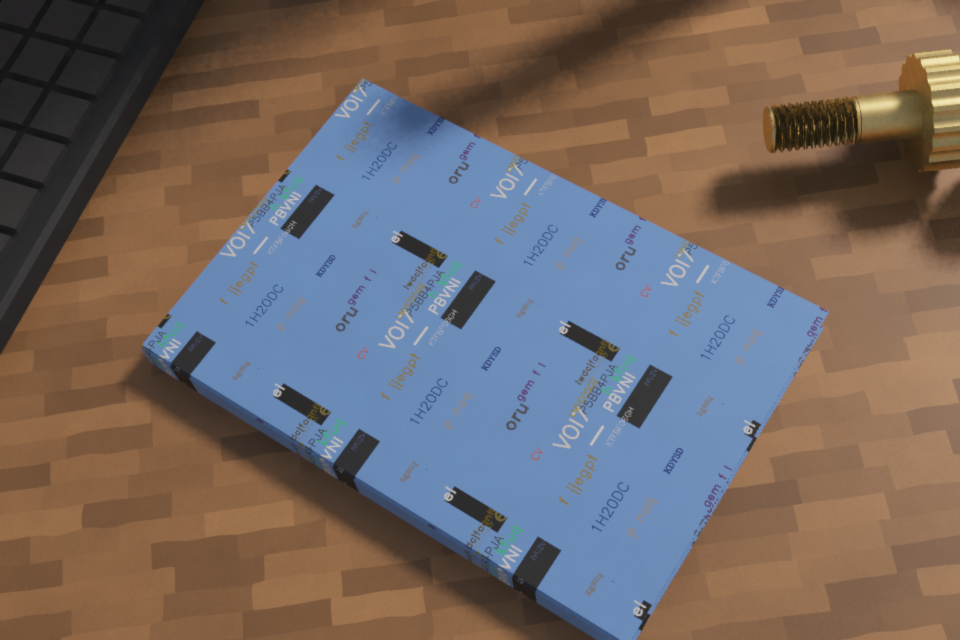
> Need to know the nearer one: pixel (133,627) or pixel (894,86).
pixel (133,627)
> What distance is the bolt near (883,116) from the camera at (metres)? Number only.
0.424
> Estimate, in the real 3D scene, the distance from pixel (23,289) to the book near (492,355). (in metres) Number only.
0.158
